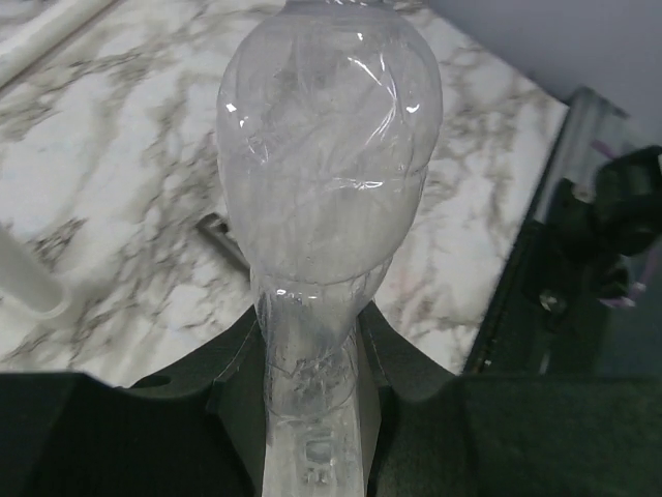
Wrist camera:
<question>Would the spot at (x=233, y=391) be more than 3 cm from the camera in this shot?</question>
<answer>yep</answer>
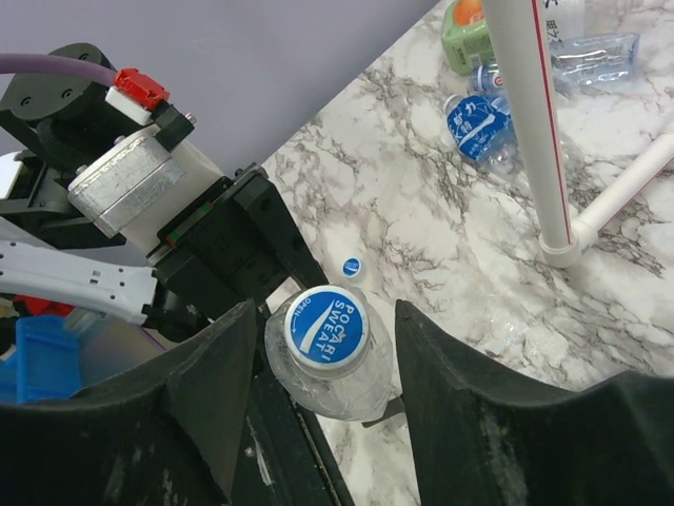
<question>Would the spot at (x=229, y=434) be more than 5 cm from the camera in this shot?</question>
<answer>yep</answer>
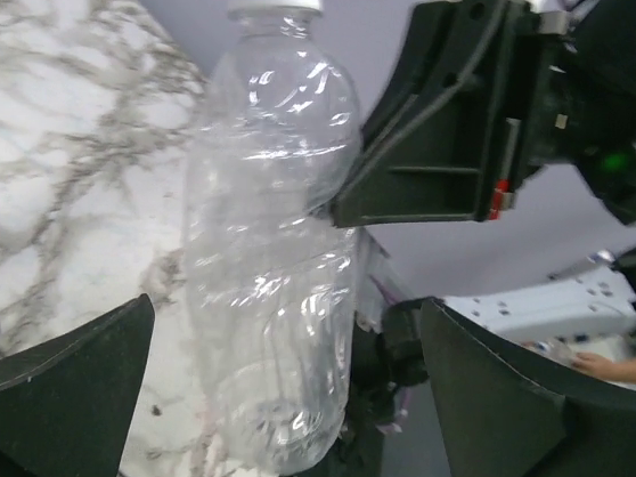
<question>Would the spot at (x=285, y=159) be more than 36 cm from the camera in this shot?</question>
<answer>nope</answer>
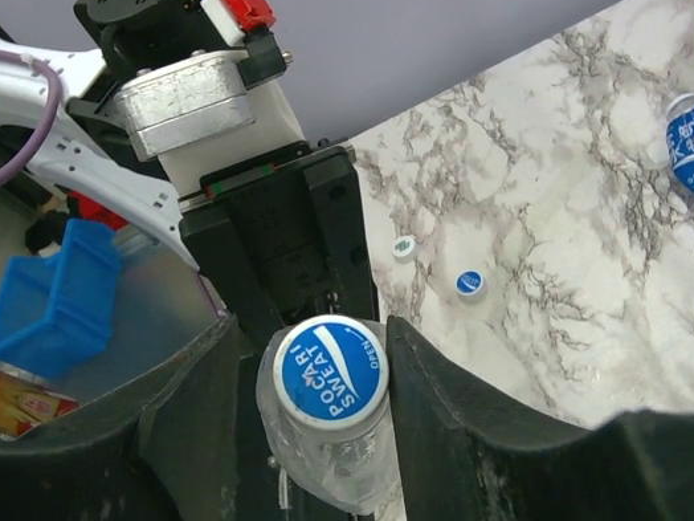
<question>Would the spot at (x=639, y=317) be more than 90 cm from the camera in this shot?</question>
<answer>nope</answer>
